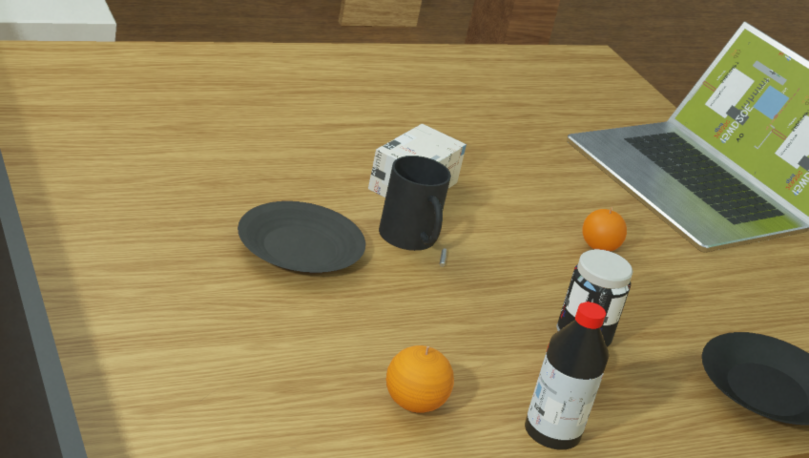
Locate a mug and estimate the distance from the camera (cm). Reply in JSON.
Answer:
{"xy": [414, 202], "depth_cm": 171.3}

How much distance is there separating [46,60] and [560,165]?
0.807 meters

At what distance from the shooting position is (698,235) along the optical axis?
191.3cm

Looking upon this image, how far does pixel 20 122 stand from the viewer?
1.840 meters

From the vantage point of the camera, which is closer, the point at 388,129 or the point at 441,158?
the point at 441,158

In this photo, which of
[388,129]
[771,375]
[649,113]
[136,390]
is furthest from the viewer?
[649,113]

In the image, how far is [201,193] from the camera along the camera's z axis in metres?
1.774

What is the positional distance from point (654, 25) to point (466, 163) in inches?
124.16

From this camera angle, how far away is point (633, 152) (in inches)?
82.86

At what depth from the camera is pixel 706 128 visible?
7.142ft

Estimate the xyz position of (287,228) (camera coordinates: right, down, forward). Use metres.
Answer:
(-0.154, -0.001, 1.732)

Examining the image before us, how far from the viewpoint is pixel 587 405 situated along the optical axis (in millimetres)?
1437

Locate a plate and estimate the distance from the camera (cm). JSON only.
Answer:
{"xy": [301, 237], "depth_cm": 172.1}

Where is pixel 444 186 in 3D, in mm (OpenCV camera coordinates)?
(52, -55, 1716)

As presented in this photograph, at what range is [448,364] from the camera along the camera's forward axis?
4.773 feet

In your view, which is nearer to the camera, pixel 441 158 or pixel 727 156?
pixel 441 158

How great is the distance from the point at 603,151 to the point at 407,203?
0.492m

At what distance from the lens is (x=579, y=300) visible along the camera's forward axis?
1600 millimetres

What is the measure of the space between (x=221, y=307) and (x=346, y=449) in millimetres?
271
